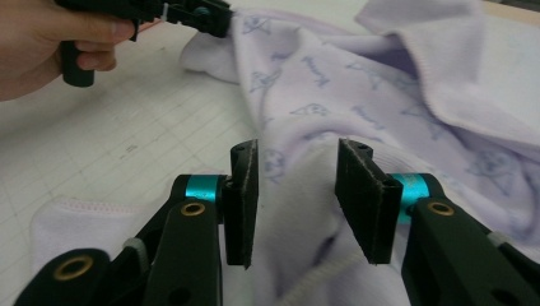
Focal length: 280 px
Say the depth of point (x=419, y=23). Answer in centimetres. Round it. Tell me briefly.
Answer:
Measured from the camera, point (x=419, y=23) is 21 cm away.
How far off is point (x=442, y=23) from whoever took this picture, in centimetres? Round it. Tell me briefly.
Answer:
Point (x=442, y=23) has a depth from the camera of 20 cm.
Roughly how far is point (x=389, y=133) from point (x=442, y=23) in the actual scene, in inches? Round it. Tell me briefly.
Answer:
Straight-line distance, point (x=389, y=133) to point (x=442, y=23): 3 in.
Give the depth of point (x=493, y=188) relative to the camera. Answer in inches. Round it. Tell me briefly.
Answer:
Along the camera's viewing axis, point (x=493, y=188) is 7 in out.
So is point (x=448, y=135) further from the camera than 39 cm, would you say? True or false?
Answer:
False.
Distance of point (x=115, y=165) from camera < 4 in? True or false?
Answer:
False.
